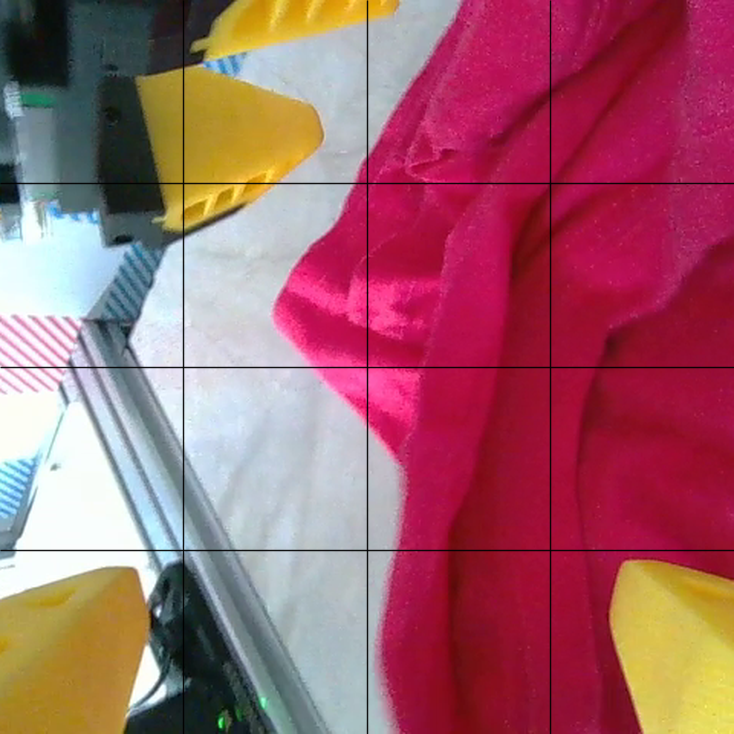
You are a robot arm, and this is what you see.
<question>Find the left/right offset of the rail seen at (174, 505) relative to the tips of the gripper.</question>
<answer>My estimate is 0.127 m to the left.</answer>
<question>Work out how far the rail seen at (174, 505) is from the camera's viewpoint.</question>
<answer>The depth is 0.387 m.</answer>
